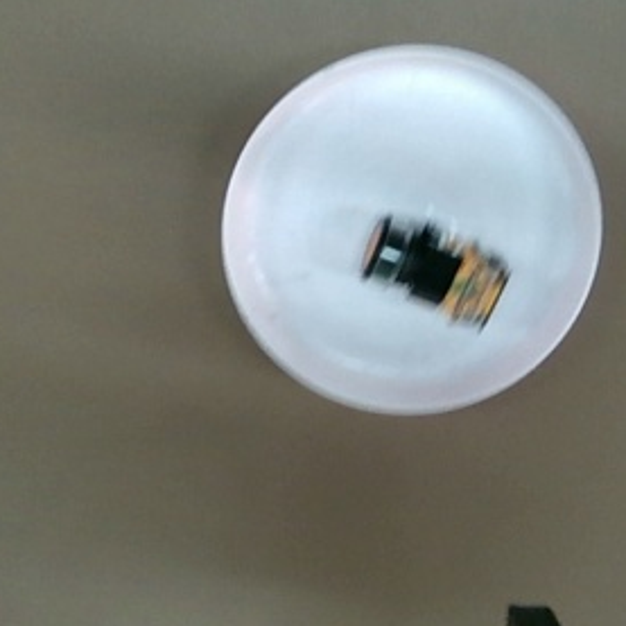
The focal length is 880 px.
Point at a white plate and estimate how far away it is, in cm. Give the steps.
Position in the image: (437, 134)
Edges: (222, 229), (600, 229)
Size in the image = 600 - 222 = 378 px
Physical size ≈ 18.5 cm
Distance from the camera = focal length × physical size / size in the image = 880 × 18.5 / 378 = 43.1 cm
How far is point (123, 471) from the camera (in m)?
0.513
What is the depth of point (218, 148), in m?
0.443
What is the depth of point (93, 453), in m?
0.511
